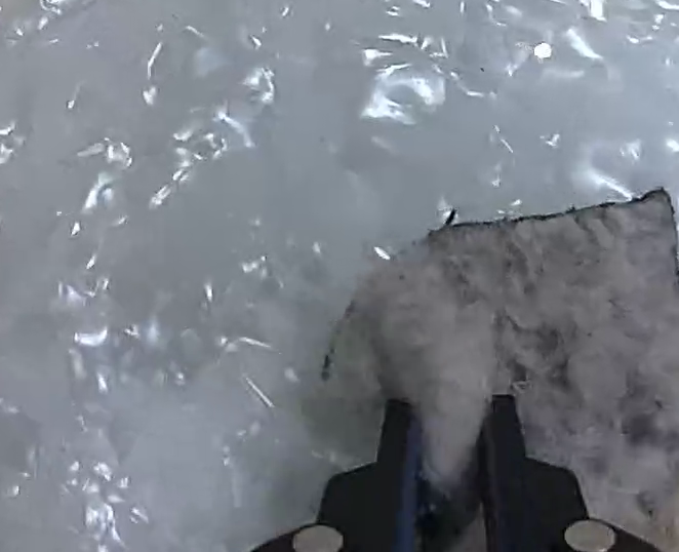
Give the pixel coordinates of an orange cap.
Not in view.
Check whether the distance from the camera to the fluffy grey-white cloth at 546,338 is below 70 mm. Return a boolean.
False
